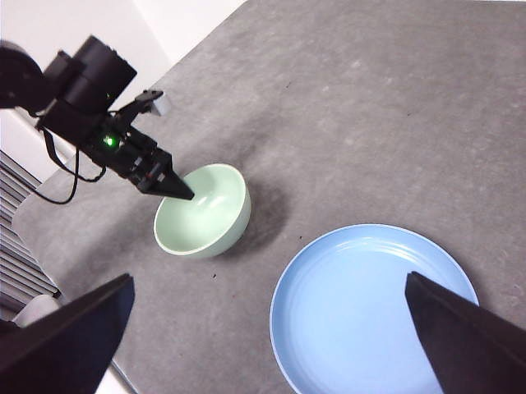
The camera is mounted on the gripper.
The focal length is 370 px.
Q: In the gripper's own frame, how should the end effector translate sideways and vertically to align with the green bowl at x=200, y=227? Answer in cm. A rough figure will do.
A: left: 10 centimetres; down: 16 centimetres
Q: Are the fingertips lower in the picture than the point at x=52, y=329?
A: no
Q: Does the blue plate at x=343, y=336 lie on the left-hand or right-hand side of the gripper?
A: right
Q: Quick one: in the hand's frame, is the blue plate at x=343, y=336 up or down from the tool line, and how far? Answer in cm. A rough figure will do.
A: down: 20 centimetres
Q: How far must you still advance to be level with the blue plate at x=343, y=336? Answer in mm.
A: 196 millimetres
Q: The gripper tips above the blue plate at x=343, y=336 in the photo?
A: yes
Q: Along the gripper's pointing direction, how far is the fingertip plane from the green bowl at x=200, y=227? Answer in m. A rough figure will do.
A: 0.36 metres
